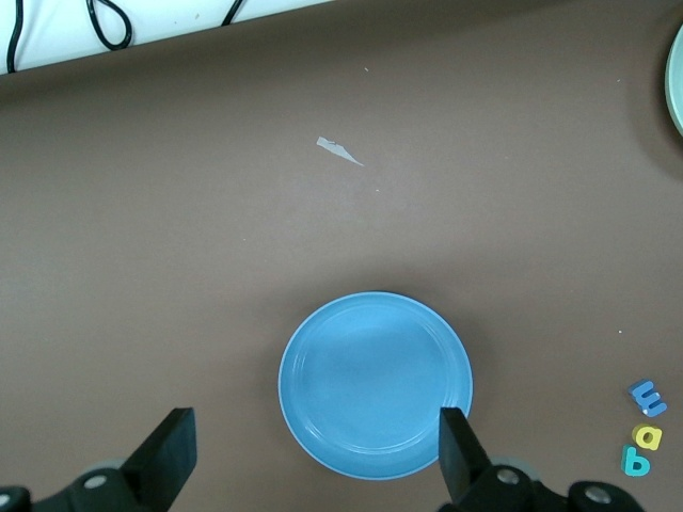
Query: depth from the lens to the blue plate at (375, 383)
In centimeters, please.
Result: 44.0 cm
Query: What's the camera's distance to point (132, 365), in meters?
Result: 0.454 m
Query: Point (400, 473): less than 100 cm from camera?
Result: Yes
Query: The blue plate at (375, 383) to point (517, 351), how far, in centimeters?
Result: 15.5 cm
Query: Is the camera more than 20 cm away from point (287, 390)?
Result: Yes
